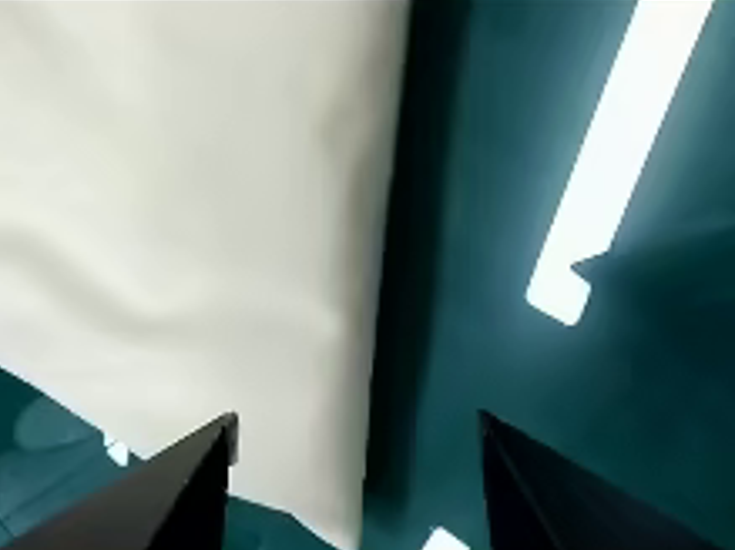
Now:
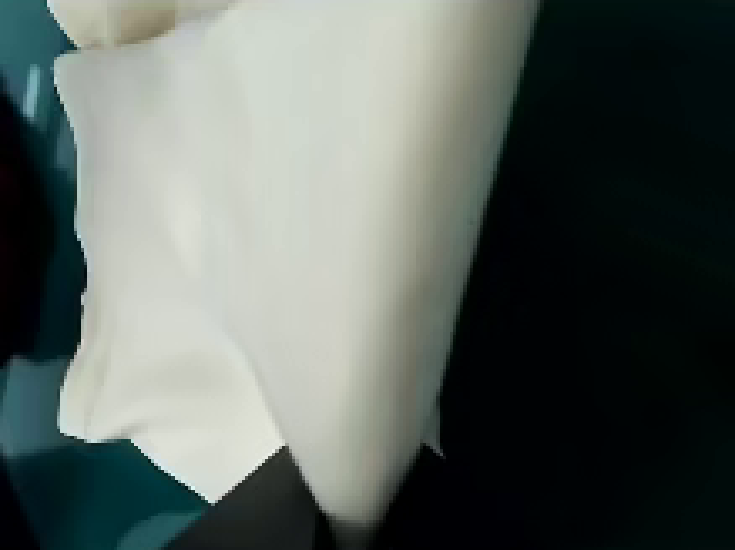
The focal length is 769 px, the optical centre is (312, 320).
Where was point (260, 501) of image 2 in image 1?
on the gripper
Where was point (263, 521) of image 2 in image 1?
on the gripper
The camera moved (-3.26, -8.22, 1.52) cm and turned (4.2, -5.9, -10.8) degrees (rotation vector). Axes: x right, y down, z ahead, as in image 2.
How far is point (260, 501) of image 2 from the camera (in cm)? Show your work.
Match in image 1: it moves with the camera, so can't triangulate
Depth by eye ≈ 12.2 cm
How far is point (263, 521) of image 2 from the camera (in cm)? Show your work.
Match in image 1: it moves with the camera, so can't triangulate
Depth by eye ≈ 11.5 cm
